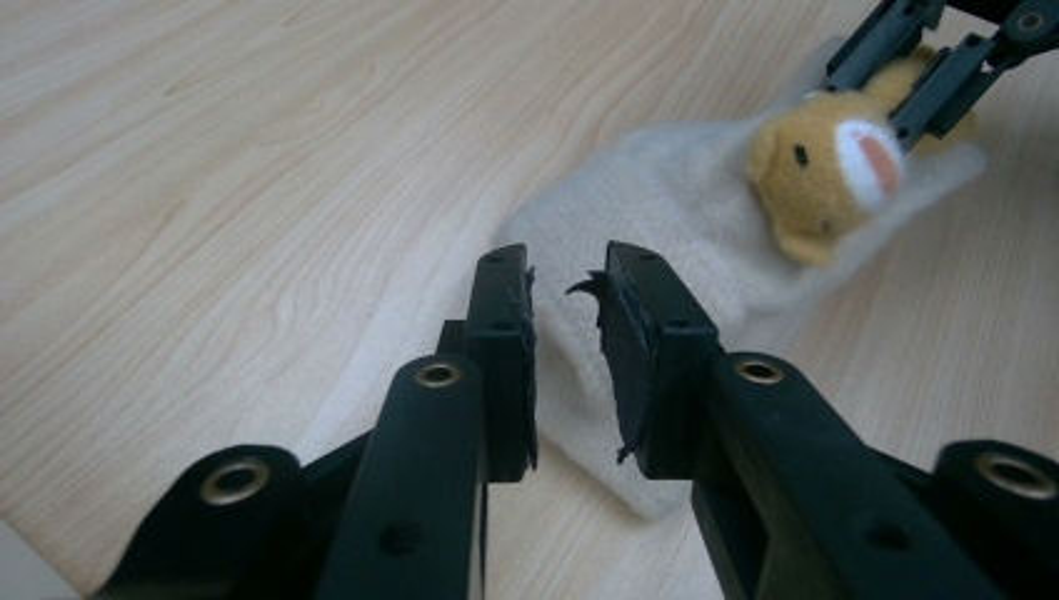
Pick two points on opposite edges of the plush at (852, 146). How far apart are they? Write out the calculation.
True size: about 3.3 cm
Edge pixels: (806, 100), (896, 190)
Size in pixels = sqrt((896 - 806)^2 + (190 - 100)^2) = 127 px
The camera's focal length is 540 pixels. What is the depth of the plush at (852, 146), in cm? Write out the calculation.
Depth = focal length * true size / size in pixels = 540 * 3.3 / 127 = 14.0 cm
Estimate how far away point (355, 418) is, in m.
0.194
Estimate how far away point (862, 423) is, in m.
0.208
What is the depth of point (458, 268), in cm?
23.0
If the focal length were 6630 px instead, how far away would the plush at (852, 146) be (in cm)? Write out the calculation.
Depth = focal length * true size / size in pixels = 6630 * 3.3 / 127 = 172.3 cm
